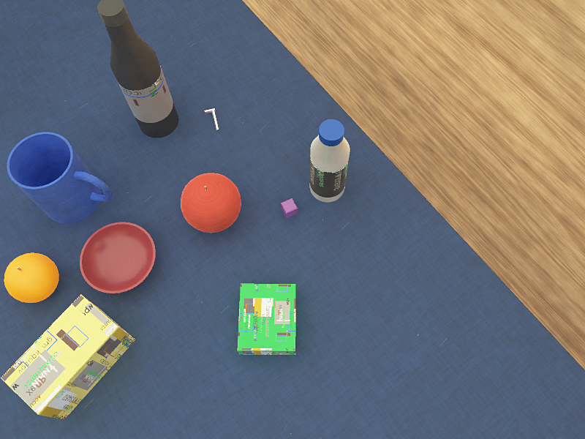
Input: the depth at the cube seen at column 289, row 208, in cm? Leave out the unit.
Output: 76
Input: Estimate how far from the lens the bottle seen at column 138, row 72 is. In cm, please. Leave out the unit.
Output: 71
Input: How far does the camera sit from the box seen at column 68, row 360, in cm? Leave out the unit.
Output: 63
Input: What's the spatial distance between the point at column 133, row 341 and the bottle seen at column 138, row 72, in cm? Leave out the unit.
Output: 34
